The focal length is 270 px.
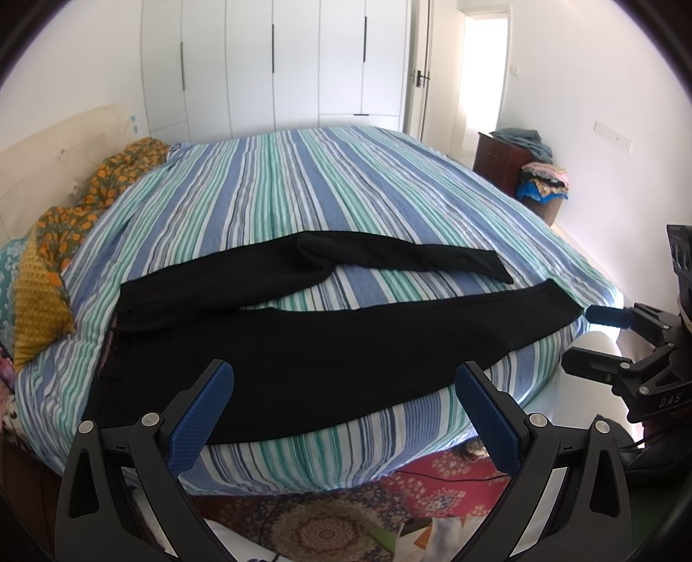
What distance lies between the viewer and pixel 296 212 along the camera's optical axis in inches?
27.39

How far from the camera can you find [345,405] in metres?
0.308

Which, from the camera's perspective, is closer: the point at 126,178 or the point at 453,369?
the point at 453,369

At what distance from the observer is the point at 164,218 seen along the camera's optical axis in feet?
2.226

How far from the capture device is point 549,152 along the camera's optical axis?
144.8 centimetres

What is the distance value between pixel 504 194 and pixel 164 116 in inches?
104.31

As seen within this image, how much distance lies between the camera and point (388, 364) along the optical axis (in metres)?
0.355

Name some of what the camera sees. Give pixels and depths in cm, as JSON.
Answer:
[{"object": "dark cabinet", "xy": [502, 159], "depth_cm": 165.1}, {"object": "striped bed", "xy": [302, 194], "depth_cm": 77.6}]

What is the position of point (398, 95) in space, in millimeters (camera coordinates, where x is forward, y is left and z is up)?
(2047, -524, 1832)

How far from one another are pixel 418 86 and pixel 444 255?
2637 mm

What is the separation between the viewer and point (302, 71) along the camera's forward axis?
173.8 cm

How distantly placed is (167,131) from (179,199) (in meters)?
1.801

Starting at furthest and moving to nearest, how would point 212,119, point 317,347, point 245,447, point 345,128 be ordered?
point 212,119 > point 345,128 > point 317,347 > point 245,447

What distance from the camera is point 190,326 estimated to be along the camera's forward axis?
15.55 inches

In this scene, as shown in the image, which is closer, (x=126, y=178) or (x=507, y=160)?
(x=126, y=178)

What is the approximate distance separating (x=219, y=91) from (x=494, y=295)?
8.177ft

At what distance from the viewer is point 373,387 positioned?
328mm

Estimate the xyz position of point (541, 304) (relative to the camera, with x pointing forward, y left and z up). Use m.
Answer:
(0.434, -0.404, -0.039)
